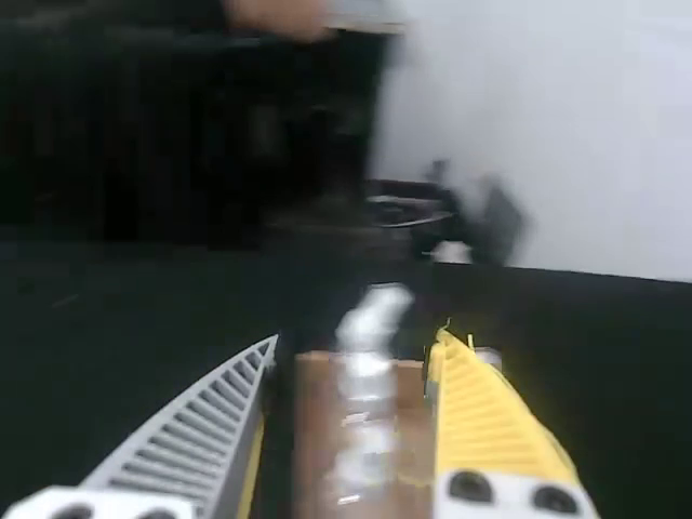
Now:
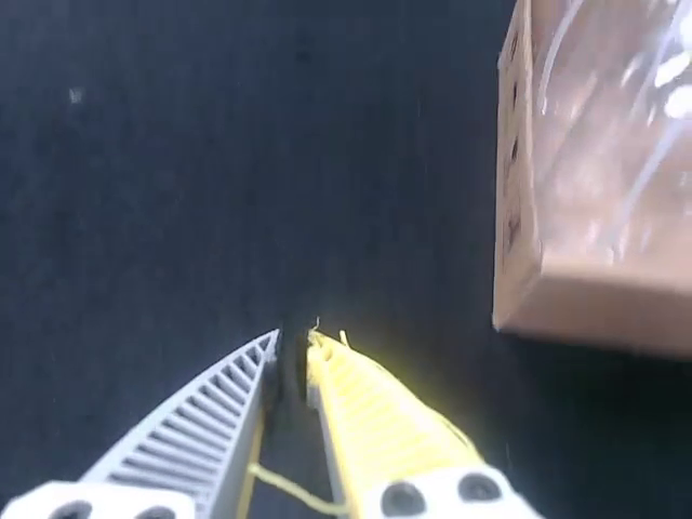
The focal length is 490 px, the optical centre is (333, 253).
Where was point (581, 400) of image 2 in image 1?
out of view
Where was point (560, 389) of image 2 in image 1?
out of view
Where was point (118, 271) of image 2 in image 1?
out of view
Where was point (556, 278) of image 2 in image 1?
out of view
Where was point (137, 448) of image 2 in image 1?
on the gripper
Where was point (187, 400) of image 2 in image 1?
on the gripper
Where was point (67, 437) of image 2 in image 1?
out of view
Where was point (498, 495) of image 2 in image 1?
on the gripper
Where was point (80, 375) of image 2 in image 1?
out of view
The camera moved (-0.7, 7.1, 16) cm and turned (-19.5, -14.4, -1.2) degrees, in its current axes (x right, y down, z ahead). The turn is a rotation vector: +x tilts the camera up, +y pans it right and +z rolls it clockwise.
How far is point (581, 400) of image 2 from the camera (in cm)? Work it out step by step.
Match in image 1: out of view, so can't triangulate
Estimated depth ≈ 17.0 cm
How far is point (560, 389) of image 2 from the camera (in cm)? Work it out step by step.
Match in image 1: out of view, so can't triangulate
Estimated depth ≈ 17.2 cm
